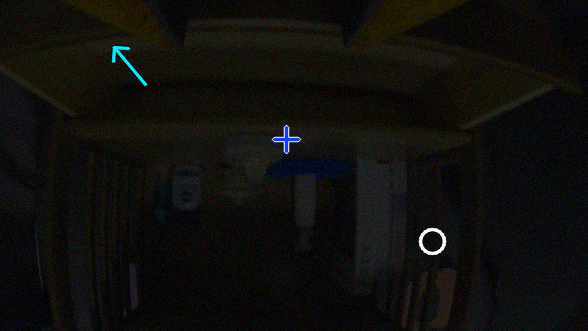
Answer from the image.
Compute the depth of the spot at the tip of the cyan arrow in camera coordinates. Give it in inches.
12.9 in.

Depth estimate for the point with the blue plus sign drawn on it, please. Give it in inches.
16.0 in.

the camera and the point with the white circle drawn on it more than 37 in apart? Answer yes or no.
No.

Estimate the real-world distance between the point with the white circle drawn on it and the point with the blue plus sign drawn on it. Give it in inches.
12.1 in.

